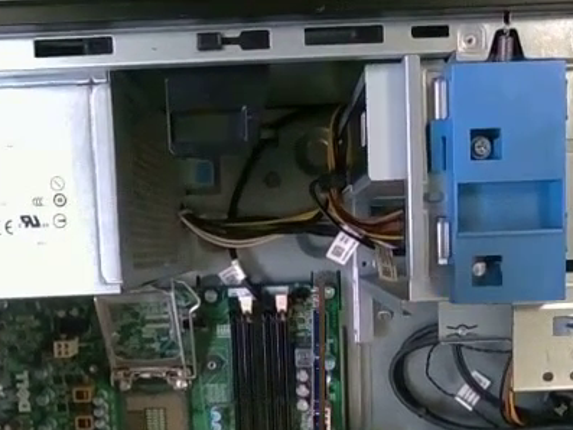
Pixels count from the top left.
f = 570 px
Question: Find the depth of the blue drive bracket located at x=498, y=145. In inches, please. Format: JSON
Answer: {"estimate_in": 7.7}

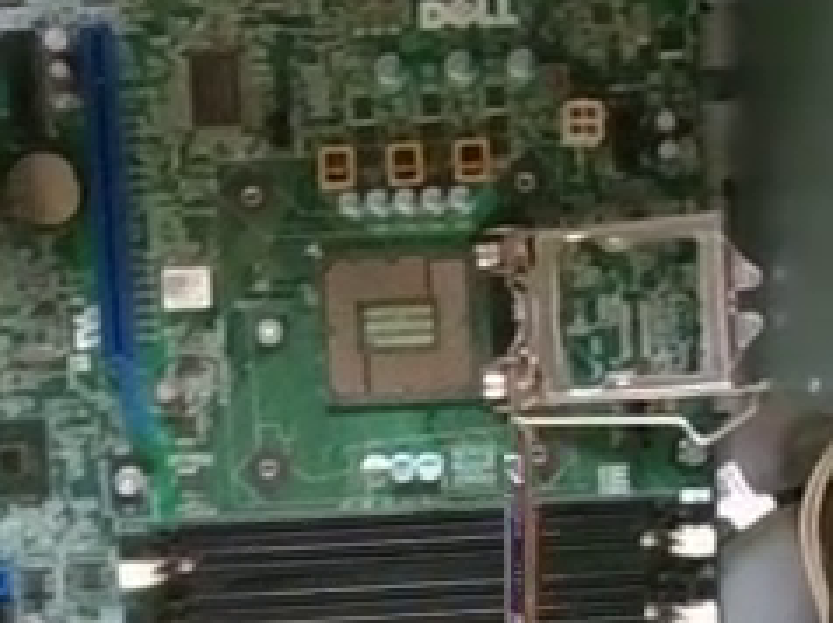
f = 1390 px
Question: Find the depth of the square chip located at x=400, y=313. In inches, please. Format: JSON
Answer: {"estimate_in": 15.1}

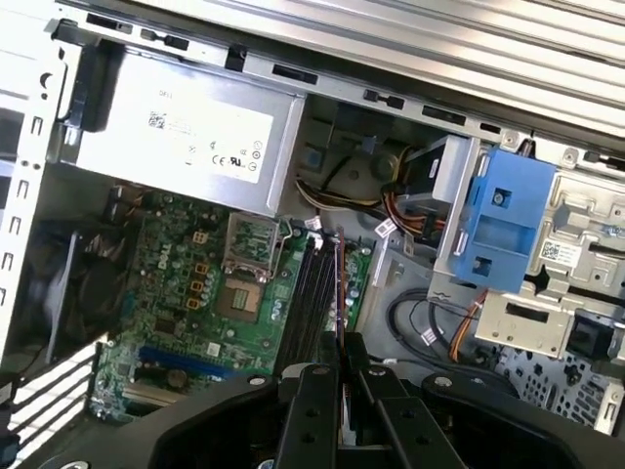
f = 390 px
Question: Find the depth of the blue drive bracket located at x=504, y=207. In inches, please. Format: JSON
Answer: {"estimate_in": 9.2}

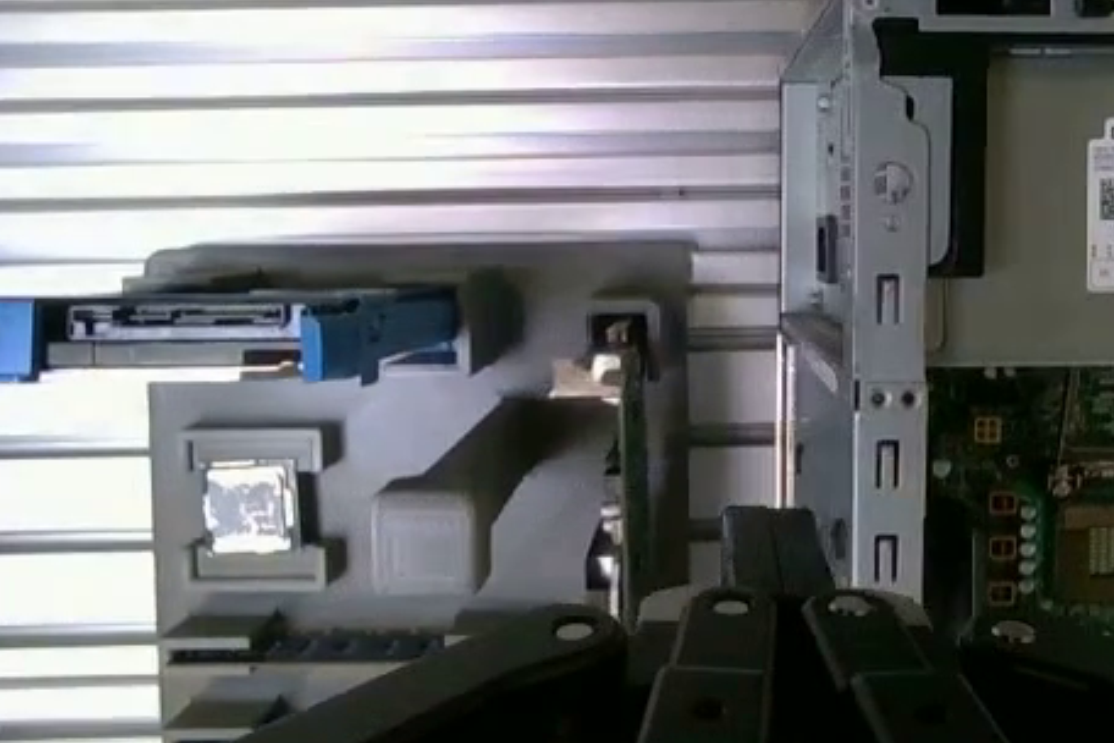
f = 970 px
Question: Find the depth of the processor chip located at x=250, y=494. In inches, please. Format: JSON
Answer: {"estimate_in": 14.8}

